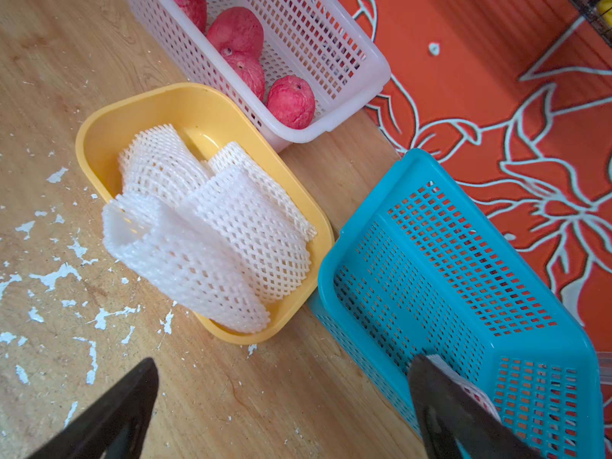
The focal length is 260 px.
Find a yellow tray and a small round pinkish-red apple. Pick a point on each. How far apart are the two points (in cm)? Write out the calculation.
Yellow tray: at (207, 118), depth ≈ 30.9 cm
Small round pinkish-red apple: at (291, 99), depth ≈ 33.3 cm
Gap in the image plane ≈ 10.7 cm
Depth gap = 33.3 - 30.9 = 2.4 cm
Straight-line distance = sqrt(gap in the image plane^2 + depth gap^2) = sqrt(10.7^2 + 2.4^2) = 11.0 cm
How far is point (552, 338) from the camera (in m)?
0.35
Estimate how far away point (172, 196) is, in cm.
23.1
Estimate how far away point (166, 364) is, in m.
0.24
